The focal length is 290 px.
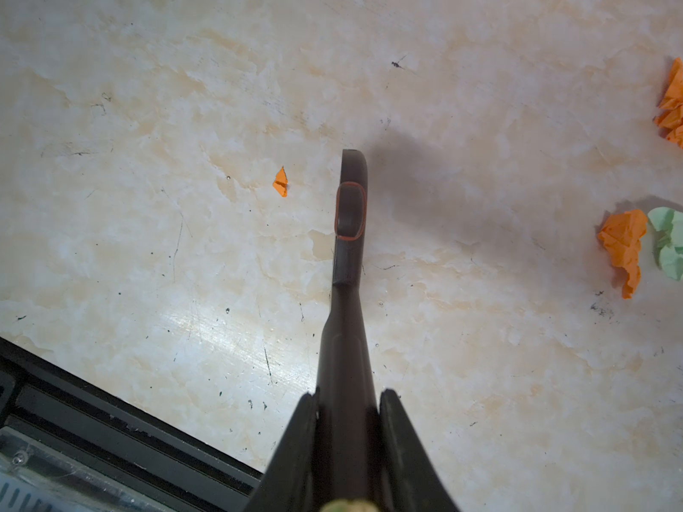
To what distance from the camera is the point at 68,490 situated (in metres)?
0.29

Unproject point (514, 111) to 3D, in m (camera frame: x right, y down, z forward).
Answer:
(0.186, -0.146, 0.298)

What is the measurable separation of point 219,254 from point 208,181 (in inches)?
2.75

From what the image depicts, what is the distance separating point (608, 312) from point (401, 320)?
224mm

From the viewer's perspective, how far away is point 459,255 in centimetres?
29.8

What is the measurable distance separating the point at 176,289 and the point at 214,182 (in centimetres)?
10.8

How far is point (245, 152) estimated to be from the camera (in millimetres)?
293

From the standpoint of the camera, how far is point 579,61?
299 mm

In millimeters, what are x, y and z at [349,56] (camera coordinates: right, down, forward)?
(9, -196, 294)

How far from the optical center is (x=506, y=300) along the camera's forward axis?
0.984 ft

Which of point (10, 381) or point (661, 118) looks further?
point (661, 118)

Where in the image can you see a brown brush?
[348, 248]

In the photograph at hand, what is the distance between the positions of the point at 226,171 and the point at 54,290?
0.658 feet

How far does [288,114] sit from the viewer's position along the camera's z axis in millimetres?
293

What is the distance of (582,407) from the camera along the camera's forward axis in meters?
0.30

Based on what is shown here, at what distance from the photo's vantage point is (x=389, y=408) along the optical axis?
7.5 centimetres

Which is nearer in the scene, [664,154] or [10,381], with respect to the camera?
[10,381]

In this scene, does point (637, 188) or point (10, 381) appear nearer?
point (10, 381)
